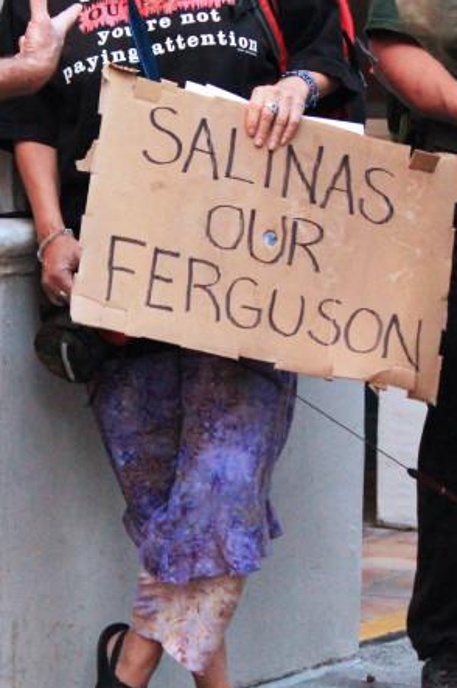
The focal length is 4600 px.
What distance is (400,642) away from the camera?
11842 mm

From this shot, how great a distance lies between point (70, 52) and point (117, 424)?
0.76 m

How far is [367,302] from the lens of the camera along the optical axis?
908 centimetres

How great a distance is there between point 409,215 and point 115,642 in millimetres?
1152

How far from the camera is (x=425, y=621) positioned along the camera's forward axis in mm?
10230

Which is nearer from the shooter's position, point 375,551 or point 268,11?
point 268,11

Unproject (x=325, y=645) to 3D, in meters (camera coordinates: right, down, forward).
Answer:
(0.23, 0.72, 11.06)

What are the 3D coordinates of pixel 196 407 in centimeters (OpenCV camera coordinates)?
(-6, 13, 921)

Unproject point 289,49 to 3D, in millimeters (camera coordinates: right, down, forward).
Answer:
(127, -611, 9534)

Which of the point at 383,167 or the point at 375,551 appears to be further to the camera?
the point at 375,551

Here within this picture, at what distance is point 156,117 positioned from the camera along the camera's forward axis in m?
8.72

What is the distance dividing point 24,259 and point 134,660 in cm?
84

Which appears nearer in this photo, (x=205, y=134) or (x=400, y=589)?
(x=205, y=134)

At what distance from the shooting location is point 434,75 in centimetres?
918

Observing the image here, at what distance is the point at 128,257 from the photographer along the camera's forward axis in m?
8.75

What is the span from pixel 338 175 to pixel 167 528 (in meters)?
0.78

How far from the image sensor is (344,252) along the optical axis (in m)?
9.06

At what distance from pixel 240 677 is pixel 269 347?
1.80m

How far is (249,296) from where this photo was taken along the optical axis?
8.91 metres

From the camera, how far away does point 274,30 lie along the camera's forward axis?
9457mm

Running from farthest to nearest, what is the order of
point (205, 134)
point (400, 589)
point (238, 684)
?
point (400, 589) → point (238, 684) → point (205, 134)

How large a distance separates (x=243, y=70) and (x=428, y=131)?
65cm

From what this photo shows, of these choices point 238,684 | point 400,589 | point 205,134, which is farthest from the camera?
point 400,589
